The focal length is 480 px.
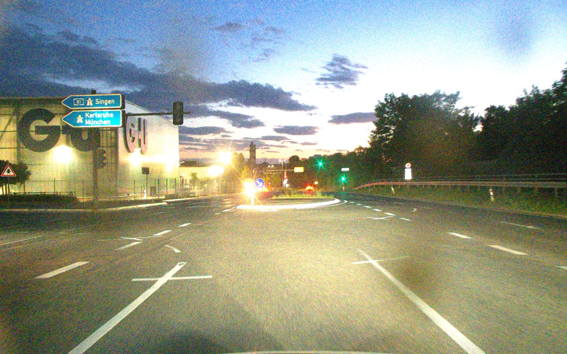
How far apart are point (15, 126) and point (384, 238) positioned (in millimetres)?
56772

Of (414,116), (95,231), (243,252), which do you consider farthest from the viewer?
(414,116)

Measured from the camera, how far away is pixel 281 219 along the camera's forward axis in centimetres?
1974

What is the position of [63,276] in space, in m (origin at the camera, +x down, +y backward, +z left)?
(1.62, -7.89, 3.73)

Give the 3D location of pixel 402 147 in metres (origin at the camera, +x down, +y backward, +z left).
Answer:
(-3.37, -63.90, -15.31)

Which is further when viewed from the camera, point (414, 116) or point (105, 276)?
point (414, 116)

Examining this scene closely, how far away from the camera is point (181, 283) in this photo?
7.25 meters

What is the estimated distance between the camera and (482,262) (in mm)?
9257

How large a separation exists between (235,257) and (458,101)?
171 feet

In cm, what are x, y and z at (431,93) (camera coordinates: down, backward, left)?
(-920, -5711, -1722)

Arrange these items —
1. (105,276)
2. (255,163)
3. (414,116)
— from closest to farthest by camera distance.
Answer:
(105,276)
(255,163)
(414,116)

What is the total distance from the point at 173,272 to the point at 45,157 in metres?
56.2

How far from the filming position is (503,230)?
1558cm

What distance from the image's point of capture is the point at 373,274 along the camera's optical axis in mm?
8057

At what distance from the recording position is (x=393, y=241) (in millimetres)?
12483

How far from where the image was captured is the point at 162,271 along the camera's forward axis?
26.9 ft

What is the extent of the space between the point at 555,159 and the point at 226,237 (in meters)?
26.6

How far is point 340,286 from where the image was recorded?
7.18m

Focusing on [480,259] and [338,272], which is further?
[480,259]

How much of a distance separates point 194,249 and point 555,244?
899 cm

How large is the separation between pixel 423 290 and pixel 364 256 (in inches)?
123

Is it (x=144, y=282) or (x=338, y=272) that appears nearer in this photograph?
(x=144, y=282)

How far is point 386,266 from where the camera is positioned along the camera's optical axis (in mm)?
8861
